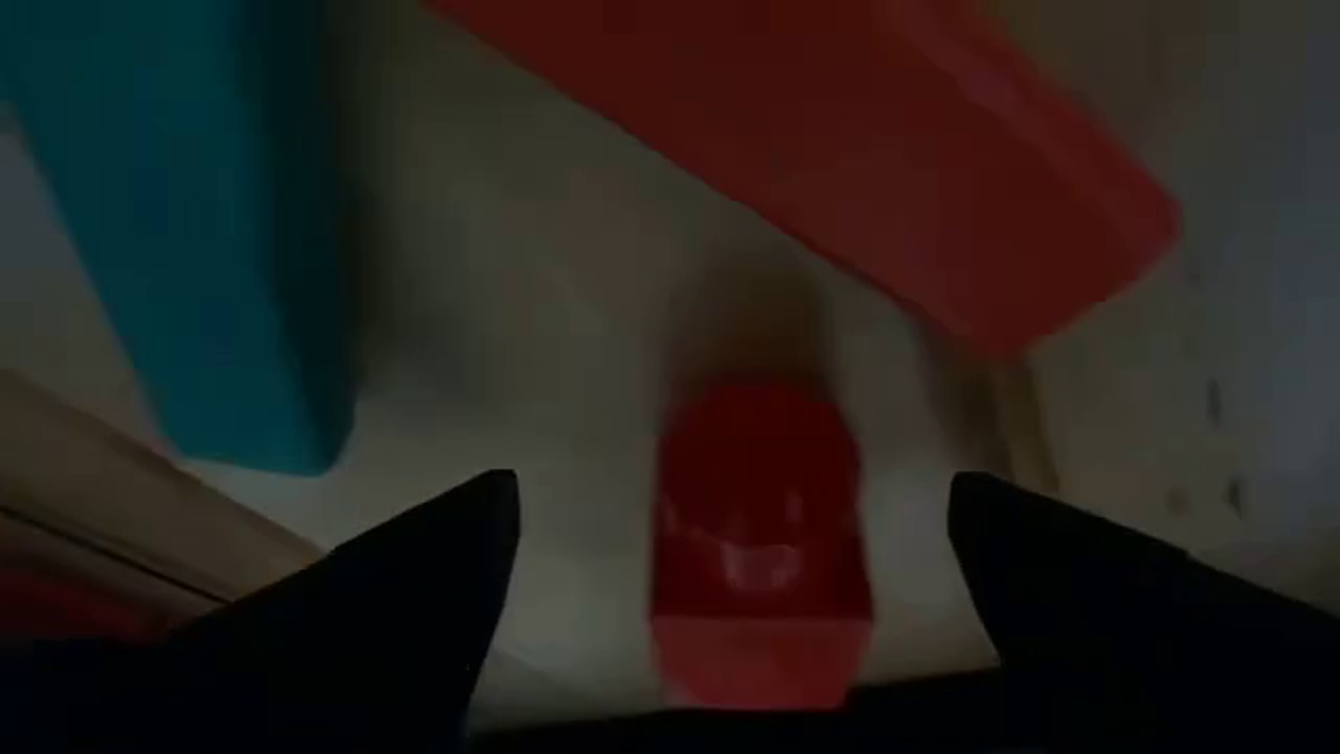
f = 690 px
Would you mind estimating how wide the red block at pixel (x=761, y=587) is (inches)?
1.2

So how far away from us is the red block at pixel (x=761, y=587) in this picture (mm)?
92

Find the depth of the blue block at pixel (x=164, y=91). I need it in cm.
5.8

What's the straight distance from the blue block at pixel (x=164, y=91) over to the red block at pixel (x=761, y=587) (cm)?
8.4

